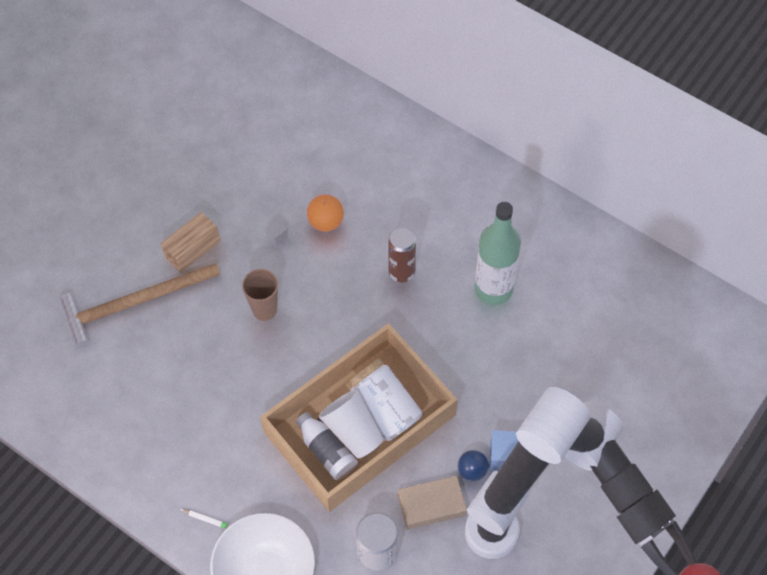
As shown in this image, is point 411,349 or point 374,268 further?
point 374,268

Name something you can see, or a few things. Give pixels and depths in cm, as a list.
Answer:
- cup [352, 424]: 239.5 cm
- bottle [498, 258]: 247.9 cm

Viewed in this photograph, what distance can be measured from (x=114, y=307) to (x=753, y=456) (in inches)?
66.60

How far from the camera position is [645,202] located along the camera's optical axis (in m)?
2.627

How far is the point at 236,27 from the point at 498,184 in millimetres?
688

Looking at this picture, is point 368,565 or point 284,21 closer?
point 368,565

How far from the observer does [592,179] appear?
105.48 inches

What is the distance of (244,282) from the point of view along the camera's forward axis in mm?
2561

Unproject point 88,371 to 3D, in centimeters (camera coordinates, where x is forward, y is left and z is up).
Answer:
(258.7, 56.1, -16.0)

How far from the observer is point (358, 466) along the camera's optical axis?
98.04 inches

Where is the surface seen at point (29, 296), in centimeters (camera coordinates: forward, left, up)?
(266.3, 69.4, -1.8)

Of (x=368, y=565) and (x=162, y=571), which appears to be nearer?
(x=368, y=565)

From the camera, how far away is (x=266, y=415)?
8.074 feet

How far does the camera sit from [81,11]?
9.808 ft

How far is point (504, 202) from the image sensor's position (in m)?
2.401

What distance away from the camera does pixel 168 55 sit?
293.2 cm

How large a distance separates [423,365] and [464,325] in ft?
0.535

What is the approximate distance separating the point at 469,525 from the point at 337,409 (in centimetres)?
31.1
